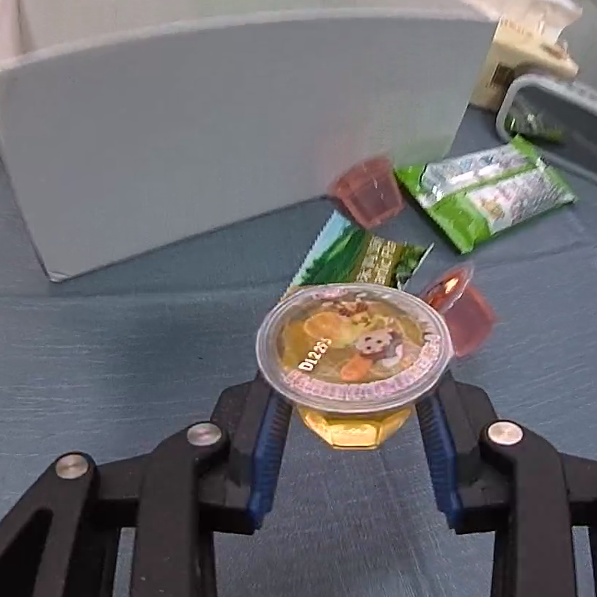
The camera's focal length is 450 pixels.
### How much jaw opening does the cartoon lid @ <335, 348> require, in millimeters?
Probably around 46 mm.

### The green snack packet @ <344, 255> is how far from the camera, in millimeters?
It's about 229 mm away.

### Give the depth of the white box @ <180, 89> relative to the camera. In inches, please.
About 7 in from the camera.

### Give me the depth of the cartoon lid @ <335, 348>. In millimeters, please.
Maybe 104 mm.

